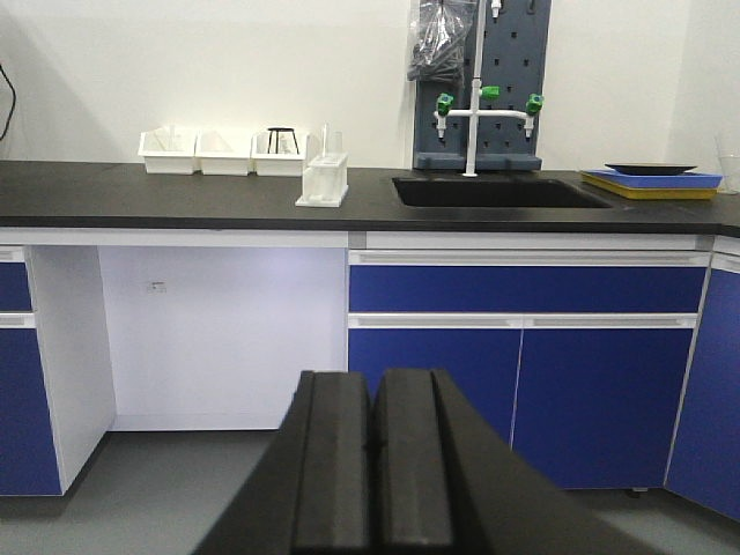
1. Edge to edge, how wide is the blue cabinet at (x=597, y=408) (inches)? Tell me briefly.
Roughly 14.5 inches.
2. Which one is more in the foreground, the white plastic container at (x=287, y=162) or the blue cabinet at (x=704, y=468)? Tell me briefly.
That's the blue cabinet.
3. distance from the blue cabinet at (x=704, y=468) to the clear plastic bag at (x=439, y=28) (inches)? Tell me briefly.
roughly 53.2 inches
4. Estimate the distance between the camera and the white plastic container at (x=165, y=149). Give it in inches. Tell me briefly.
Looks like 68.0 inches.
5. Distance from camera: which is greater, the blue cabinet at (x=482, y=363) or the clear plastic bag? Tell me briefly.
The clear plastic bag.
